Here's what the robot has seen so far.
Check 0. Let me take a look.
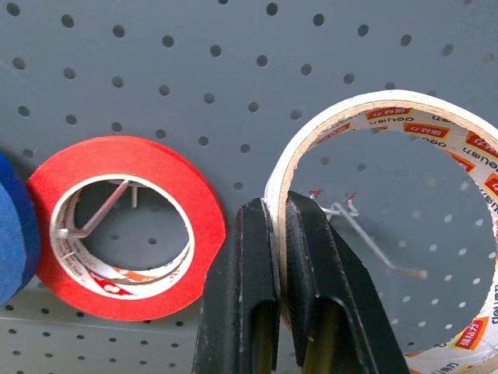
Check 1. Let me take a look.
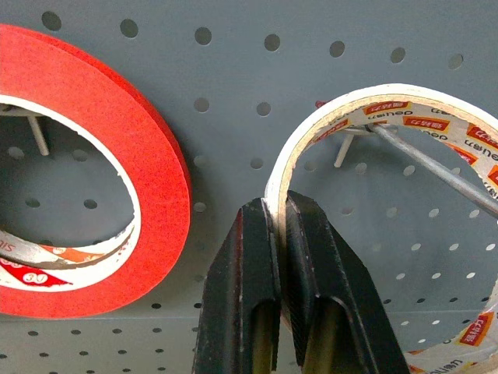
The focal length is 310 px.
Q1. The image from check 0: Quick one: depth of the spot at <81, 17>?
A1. ~15.0 cm.

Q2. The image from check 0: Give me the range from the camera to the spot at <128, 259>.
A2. ~20.0 cm.

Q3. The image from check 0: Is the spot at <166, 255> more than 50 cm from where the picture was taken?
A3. Nope.

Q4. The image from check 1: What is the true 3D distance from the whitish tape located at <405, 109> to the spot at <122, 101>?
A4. ~9.5 cm.

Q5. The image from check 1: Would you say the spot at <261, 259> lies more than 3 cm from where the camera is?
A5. Yep.

